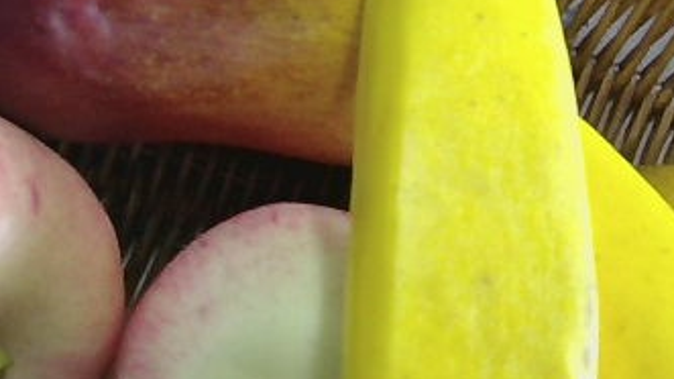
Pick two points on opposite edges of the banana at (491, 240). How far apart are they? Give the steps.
Physical size: about 3.5 cm
Endpoints: (354, 230), (591, 248)
Size in pixels = sqrt((591 - 354)^2 + (248 - 230)^2) = 238 px
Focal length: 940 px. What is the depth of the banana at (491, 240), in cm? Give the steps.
Distance = focal length * physical size / size in pixels = 940 * 3.5 / 238 = 13.8 cm
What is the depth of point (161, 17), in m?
0.187
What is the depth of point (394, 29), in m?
0.153
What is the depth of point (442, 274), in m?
0.135
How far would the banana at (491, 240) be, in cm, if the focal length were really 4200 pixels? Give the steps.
Distance = focal length * physical size / size in pixels = 4200 * 3.5 / 238 = 61.8 cm
